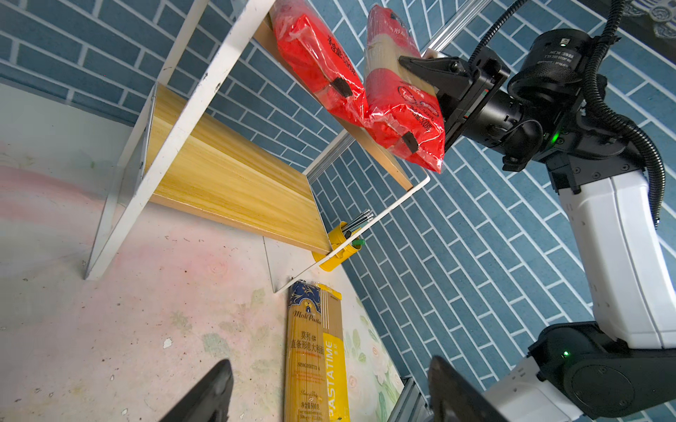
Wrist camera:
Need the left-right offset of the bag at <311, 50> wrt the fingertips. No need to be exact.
left by 0.01 m
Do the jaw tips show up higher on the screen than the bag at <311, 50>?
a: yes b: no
b
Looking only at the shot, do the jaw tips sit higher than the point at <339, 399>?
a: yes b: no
a
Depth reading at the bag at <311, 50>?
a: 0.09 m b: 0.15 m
b
